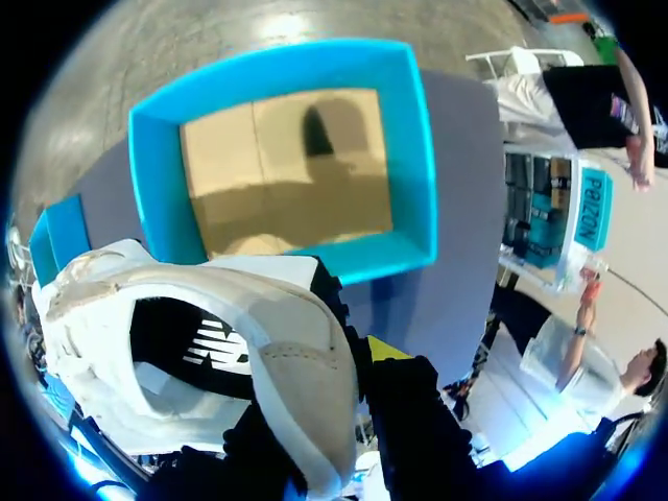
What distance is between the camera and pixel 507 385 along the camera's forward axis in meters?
1.505

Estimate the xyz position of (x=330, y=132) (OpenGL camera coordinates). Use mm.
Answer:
(-30, 203, -316)

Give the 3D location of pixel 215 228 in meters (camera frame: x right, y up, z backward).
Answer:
(-0.234, 0.051, -0.333)

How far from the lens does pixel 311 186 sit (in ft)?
1.129

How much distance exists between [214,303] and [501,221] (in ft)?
1.940

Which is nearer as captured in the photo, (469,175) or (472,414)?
(469,175)

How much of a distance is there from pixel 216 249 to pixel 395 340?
1.490 feet

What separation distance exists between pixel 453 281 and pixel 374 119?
39.4 cm

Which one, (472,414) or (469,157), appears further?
(472,414)

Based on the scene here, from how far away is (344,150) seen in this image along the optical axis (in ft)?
1.090

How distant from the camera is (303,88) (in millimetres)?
262

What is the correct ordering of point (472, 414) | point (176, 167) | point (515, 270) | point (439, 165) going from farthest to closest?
point (472, 414) > point (515, 270) > point (439, 165) > point (176, 167)

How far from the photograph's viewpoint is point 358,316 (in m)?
0.464

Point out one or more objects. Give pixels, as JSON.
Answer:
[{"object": "sneaker", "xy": [210, 346]}]

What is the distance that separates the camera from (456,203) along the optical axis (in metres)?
0.411

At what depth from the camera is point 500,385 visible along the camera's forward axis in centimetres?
161.6

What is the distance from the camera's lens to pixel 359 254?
0.323 meters

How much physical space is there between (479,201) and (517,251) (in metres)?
1.097
